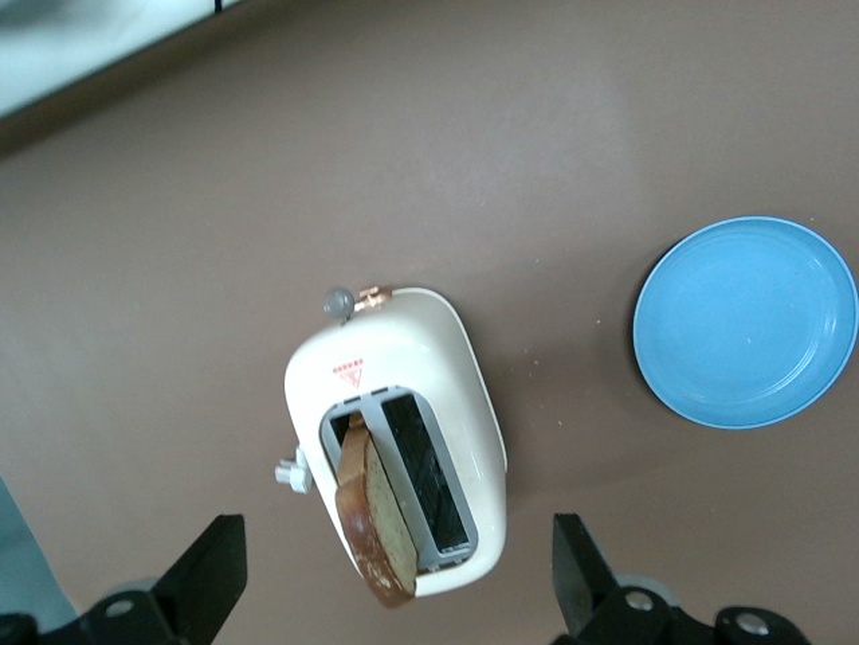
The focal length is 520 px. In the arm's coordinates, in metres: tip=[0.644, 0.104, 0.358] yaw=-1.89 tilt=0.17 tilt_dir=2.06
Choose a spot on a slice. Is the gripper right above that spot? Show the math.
Slice: pixel (368, 519)
Where the gripper would land: (466, 312)
Gap right in the picture ≈ -0.048 m
Gap up in the picture ≈ -0.087 m
Picture right, in the arm's axes = (cos(yaw), sin(yaw)) = (cos(-1.89), sin(-1.89)) = (-0.314, -0.949)
Picture up, in the arm's axes = (-sin(yaw), cos(yaw)) = (0.949, -0.314)
Move = gap right * picture right + gap up * picture up = -0.048 * (-0.314, -0.949) + (-0.087) * (0.949, -0.314) = (-0.067, 0.073) m
Target = tip + move = (0.644, 0.104) + (-0.067, 0.073) = (0.577, 0.177) m
Length of the move = sqrt((-0.067)^2 + 0.073^2) = 0.099 m
Lined up (within 0.02 m)? 0.099 >= 0.02, so no
